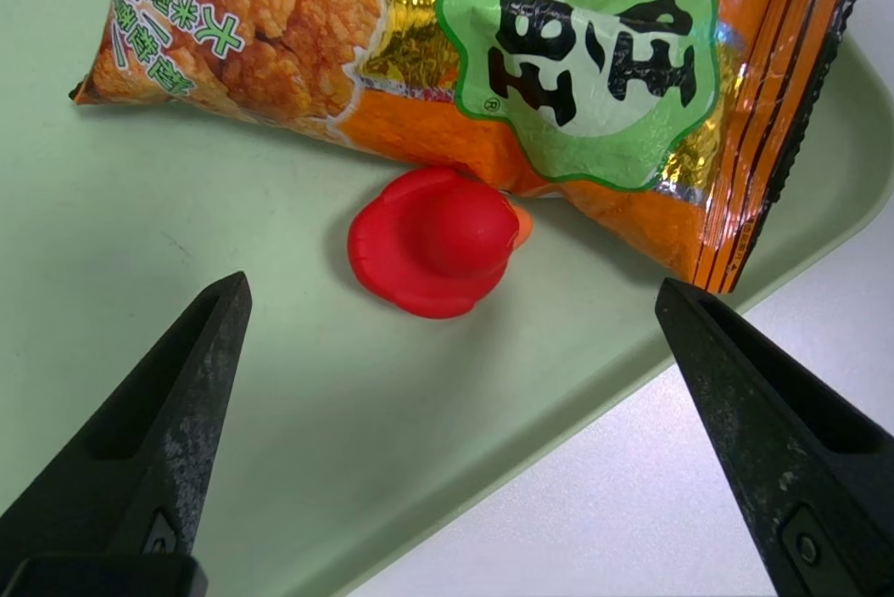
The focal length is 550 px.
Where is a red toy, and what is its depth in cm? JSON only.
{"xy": [427, 245], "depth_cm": 15.4}
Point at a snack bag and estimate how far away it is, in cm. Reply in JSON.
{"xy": [410, 128], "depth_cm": 15.1}
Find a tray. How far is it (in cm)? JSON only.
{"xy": [38, 254], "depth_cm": 18.1}
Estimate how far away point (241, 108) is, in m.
0.157
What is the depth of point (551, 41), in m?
0.125
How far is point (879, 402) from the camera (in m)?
0.189
